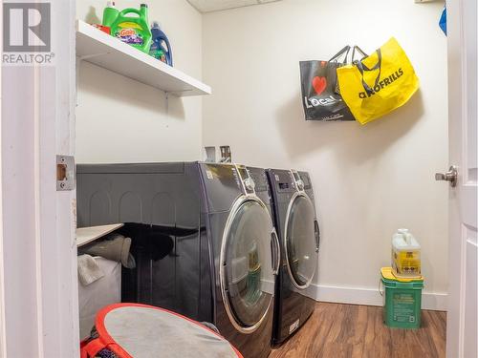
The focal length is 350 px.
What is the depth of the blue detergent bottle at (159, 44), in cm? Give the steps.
Endpoints: (154, 21), (172, 65)
Real size ≈ 28.5 cm
Size in pixels = √((172 − 154)² + (65 − 21)²) = 48 px
Depth = focal length × real size / size in pixels = 350 × 28.5 / 48 = 207.8 cm
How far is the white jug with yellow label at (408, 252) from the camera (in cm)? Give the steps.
Endpoints: (406, 228), (406, 277)
Real size ≈ 31.3 cm
Size in pixels = 277 − 228 = 49 px
Depth = focal length × real size / size in pixels = 350 × 31.3 / 49 = 223.6 cm
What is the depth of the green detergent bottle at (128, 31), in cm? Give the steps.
Endpoints: (144, 3), (144, 52)
Real size ≈ 24.9 cm
Size in pixels = 52 − 3 = 49 px
Depth = focal length × real size / size in pixels = 350 × 24.9 / 49 = 177.9 cm
